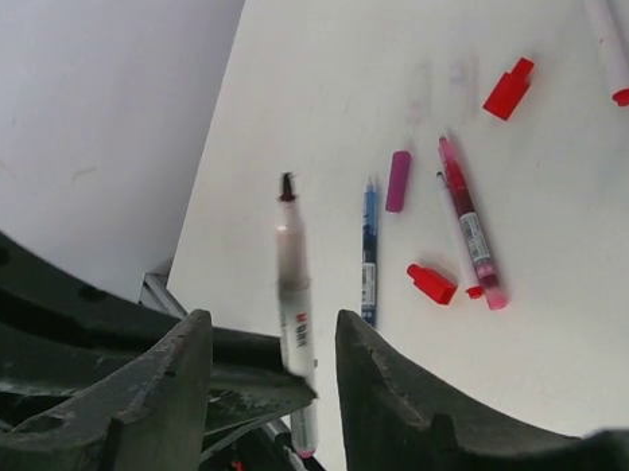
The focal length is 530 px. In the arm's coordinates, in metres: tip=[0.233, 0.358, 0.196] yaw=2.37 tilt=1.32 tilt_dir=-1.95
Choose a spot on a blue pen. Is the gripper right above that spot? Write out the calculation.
Blue pen: at (369, 224)
Where the gripper would land: (302, 318)
Gap right in the image ~ -0.140 m, after correcting for the viewing angle (in raw pixels, the point is right of the landing spot)
Gap up in the image ~ 0.090 m
Image right, in the arm's axes = (cos(yaw), sin(yaw)) = (cos(2.37), sin(2.37)) = (-0.717, 0.697)
Image up, in the arm's axes = (-sin(yaw), cos(yaw)) = (-0.697, -0.717)
Move = gap right * image right + gap up * image up = -0.140 * (-0.717, 0.697) + 0.090 * (-0.697, -0.717) = (0.038, -0.162) m
New position = tip + move = (0.233, 0.358) + (0.038, -0.162) = (0.271, 0.196) m
Length of the move = sqrt(0.038**2 + (-0.162)**2) = 0.166 m
Lined up (within 0.02 m)? 0.166 >= 0.02, so no
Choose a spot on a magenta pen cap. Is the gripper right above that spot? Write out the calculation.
Magenta pen cap: at (399, 176)
Where the gripper would land: (302, 318)
Gap right in the image ~ -0.111 m, after correcting for the viewing angle (in raw pixels, the point is right of the landing spot)
Gap up in the image ~ 0.117 m
Image right, in the arm's axes = (cos(yaw), sin(yaw)) = (cos(2.37), sin(2.37)) = (-0.717, 0.697)
Image up, in the arm's axes = (-sin(yaw), cos(yaw)) = (-0.697, -0.717)
Move = gap right * image right + gap up * image up = -0.111 * (-0.717, 0.697) + 0.117 * (-0.697, -0.717) = (-0.002, -0.161) m
New position = tip + move = (0.233, 0.358) + (-0.002, -0.161) = (0.231, 0.197) m
Length of the move = sqrt((-0.002)**2 + (-0.161)**2) = 0.161 m
Lined up (within 0.02 m)? 0.161 >= 0.02, so no
